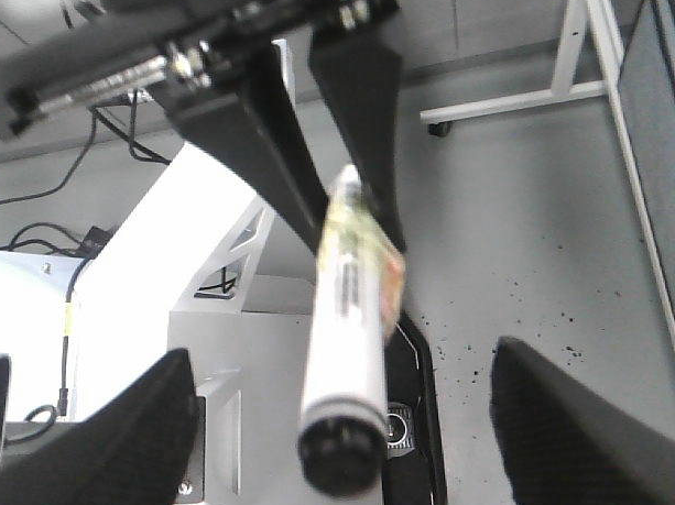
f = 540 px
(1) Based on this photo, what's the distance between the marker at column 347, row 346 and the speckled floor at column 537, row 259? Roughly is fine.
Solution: 105 centimeters.
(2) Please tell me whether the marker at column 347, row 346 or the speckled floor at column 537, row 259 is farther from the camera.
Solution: The speckled floor.
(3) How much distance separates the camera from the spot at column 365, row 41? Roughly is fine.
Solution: 12 centimeters.
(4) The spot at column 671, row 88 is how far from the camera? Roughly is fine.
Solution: 52 centimeters.
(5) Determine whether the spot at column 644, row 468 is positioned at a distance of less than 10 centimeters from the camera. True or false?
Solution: True.
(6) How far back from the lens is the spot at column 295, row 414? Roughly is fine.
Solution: 69 centimeters.
